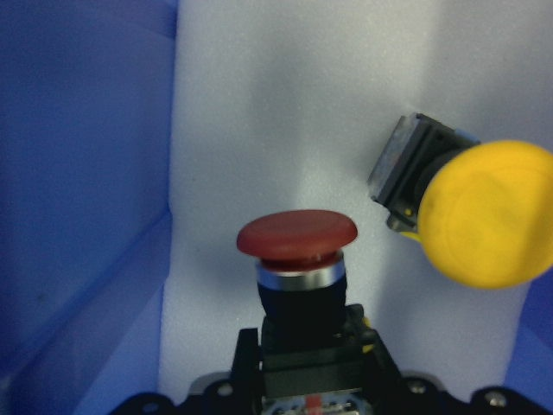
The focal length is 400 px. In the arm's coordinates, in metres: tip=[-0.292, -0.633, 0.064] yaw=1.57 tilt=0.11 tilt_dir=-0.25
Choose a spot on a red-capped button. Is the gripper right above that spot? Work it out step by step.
Red-capped button: at (308, 237)
Going straight down, the gripper lands at: (307, 352)
Gap right in the image ≈ 0.000 m
Gap up in the image ≈ 0.055 m
Image right, in the arm's axes = (cos(yaw), sin(yaw)) = (cos(1.57), sin(1.57)) = (0.001, 1.000)
Image up, in the arm's axes = (-sin(yaw), cos(yaw)) = (-1.000, 0.001)
Move = gap right × image right + gap up × image up = 0.000 × (0.001, 1.000) + 0.055 × (-1.000, 0.001) = (-0.055, 0.000) m
Goal = tip + move = (-0.292, -0.633) + (-0.055, 0.000) = (-0.347, -0.633) m
Distance to move = √((-0.055)² + 0.000²) = 0.055 m
Lined up (within 0.02 m)? 0.055 ≥ 0.02, so no
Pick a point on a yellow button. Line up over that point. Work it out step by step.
Yellow button: at (486, 209)
Going straight down, the gripper lands at: (307, 352)
Gap right in the image ≈ 0.042 m
Gap up in the image ≈ 0.069 m
Image right, in the arm's axes = (cos(yaw), sin(yaw)) = (cos(1.57), sin(1.57)) = (0.001, 1.000)
Image up, in the arm's axes = (-sin(yaw), cos(yaw)) = (-1.000, 0.001)
Move = gap right × image right + gap up × image up = 0.042 × (0.001, 1.000) + 0.069 × (-1.000, 0.001) = (-0.069, 0.042) m
Goal = tip + move = (-0.292, -0.633) + (-0.069, 0.042) = (-0.361, -0.591) m
Distance to move = √((-0.069)² + 0.042²) = 0.081 m
Lined up to begin with (within 0.02 m)? 0.081 ≥ 0.02, so no
